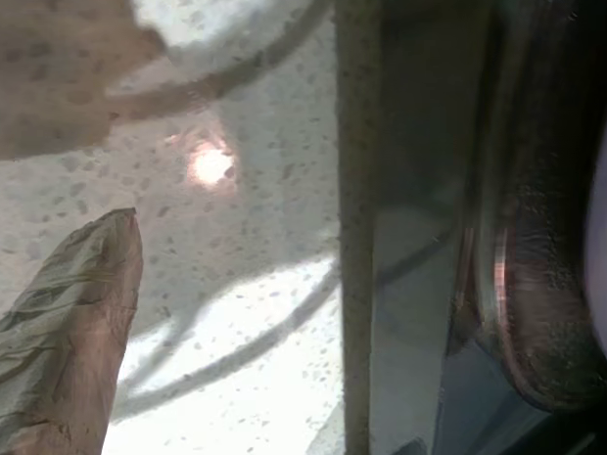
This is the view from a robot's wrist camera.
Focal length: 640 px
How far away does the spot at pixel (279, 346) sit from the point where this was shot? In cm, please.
approximately 20.8cm
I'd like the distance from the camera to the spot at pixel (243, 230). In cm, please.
approximately 17.4cm
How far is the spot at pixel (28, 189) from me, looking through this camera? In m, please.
approximately 0.133m
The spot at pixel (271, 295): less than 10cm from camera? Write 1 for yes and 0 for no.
0
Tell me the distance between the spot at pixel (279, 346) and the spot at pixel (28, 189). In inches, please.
approximately 4.0in
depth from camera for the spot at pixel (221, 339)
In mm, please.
approximately 189mm
